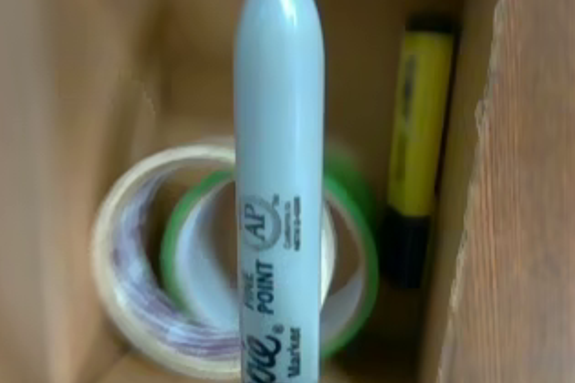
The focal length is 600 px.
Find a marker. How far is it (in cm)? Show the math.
Location: (283, 190)
Edges: (237, 257), (319, 255)
Size in pixels = sqrt((319 - 237)^2 + (257 - 255)^2) = 82 px
Real size: about 1.1 cm
Depth = focal length * real size / size in pixels = 600 * 1.1 / 82 = 8.0 cm
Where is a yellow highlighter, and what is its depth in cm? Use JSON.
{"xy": [420, 119], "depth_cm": 24.5}
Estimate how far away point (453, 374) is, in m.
0.290
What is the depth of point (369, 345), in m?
0.286
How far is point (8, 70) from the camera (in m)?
0.286
